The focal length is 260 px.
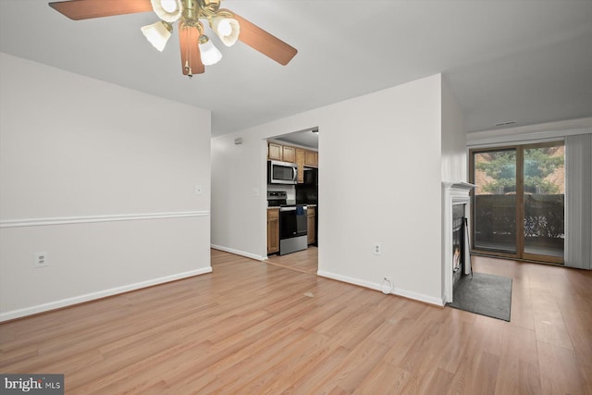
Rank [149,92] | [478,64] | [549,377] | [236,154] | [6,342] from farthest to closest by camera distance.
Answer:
[236,154] → [149,92] → [478,64] → [6,342] → [549,377]

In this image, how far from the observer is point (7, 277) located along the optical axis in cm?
229

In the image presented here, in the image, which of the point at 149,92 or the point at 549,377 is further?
the point at 149,92

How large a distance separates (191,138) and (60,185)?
1.55m

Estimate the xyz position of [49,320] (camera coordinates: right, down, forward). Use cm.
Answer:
(-224, 112, 231)

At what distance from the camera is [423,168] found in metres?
2.74

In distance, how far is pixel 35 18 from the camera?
1.84 meters

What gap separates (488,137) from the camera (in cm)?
493

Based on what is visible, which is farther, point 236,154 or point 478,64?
point 236,154

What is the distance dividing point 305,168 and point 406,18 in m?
4.11

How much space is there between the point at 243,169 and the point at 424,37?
346 centimetres

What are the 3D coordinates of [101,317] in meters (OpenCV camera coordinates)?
(-1.81, 1.12, 2.37)

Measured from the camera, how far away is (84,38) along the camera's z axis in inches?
81.8

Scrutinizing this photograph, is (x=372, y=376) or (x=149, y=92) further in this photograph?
(x=149, y=92)

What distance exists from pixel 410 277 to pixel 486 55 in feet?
7.44

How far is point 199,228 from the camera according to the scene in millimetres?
3707

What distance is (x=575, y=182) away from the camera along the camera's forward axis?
13.6 ft

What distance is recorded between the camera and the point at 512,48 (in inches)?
86.2

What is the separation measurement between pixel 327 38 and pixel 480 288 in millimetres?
3307

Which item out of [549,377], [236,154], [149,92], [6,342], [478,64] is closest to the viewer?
[549,377]

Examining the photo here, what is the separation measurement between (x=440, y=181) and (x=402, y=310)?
1.35 meters

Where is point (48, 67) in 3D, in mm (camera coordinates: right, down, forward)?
(-2435, -1274, 2512)

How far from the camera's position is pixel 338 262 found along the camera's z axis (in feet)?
11.3
